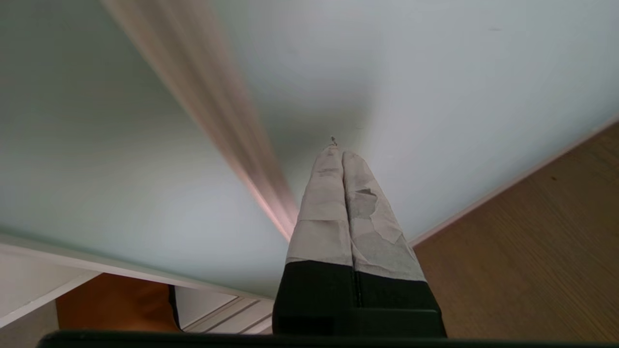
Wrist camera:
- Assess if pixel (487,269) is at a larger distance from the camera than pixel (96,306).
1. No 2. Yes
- 2
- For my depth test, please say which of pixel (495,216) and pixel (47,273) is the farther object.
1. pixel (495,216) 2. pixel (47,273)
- 1
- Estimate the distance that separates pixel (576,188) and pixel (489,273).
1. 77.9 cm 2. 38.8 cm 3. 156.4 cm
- 2
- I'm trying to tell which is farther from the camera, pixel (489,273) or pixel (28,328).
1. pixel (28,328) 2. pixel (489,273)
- 2
